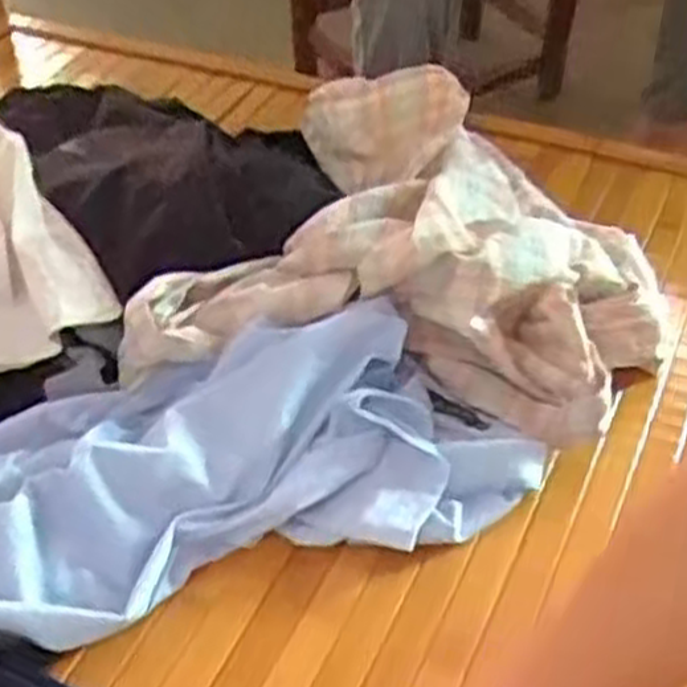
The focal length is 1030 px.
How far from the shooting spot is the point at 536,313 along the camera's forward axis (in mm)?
704

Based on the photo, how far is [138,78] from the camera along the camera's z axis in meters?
1.143

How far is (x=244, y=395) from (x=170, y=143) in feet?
0.785

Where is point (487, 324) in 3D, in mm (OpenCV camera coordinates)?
(96, -12, 683)

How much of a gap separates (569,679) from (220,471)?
0.285m

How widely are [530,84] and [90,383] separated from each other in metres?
1.320

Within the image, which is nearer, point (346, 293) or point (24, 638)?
point (24, 638)

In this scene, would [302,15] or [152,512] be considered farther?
[302,15]

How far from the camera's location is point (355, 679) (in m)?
0.601

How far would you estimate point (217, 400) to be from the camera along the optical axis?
0.653 metres

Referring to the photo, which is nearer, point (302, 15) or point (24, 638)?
point (24, 638)

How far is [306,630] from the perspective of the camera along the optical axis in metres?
0.609

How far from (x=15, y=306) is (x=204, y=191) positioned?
0.546ft

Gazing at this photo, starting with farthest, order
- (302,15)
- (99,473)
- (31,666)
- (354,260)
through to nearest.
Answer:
(302,15), (354,260), (99,473), (31,666)

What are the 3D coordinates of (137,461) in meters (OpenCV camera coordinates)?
(-0.124, 0.071, 0.624)

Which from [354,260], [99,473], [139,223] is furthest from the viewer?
[139,223]

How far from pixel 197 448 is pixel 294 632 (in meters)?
0.126

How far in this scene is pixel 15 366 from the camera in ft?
2.289

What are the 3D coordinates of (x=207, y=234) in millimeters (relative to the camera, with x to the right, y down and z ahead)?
(-106, -84, 817)

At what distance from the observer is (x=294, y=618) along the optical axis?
0.612 metres

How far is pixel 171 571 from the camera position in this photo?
62.4cm

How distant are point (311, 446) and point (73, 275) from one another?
200 mm

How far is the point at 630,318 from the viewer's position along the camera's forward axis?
2.406 feet
